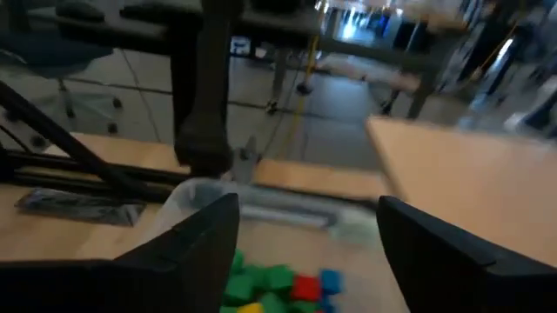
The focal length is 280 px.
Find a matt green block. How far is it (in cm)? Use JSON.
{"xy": [279, 272], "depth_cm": 36.8}
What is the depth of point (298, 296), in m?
0.350
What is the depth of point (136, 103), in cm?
232.6
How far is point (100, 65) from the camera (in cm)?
284.3
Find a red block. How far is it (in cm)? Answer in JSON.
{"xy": [306, 288], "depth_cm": 35.8}
